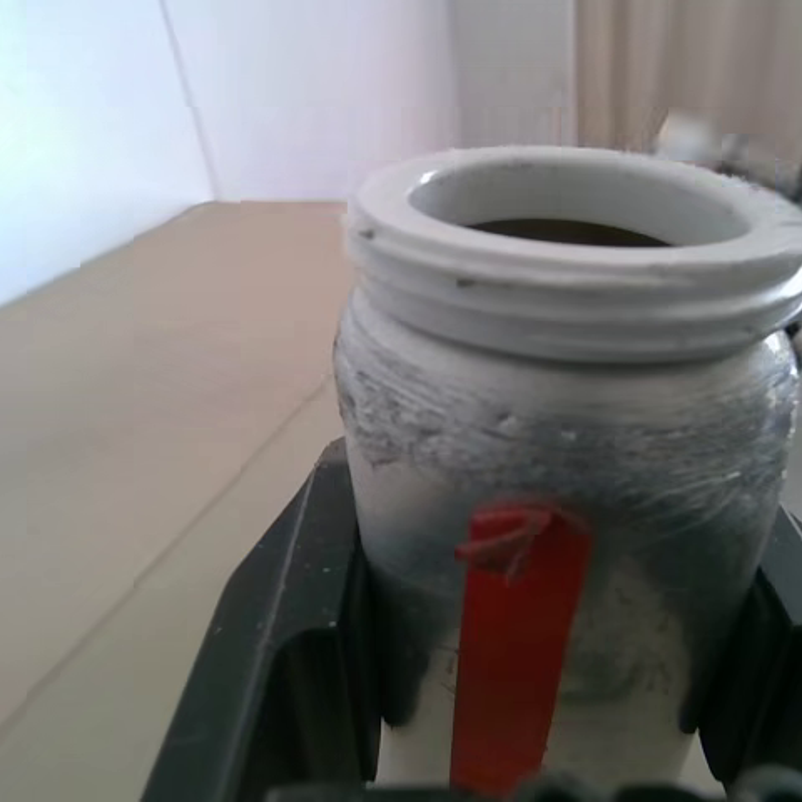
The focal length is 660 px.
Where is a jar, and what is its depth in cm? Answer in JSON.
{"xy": [563, 351], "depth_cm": 5.2}
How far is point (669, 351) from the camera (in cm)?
5.2
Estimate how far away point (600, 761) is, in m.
0.067
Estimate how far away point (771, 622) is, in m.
0.062
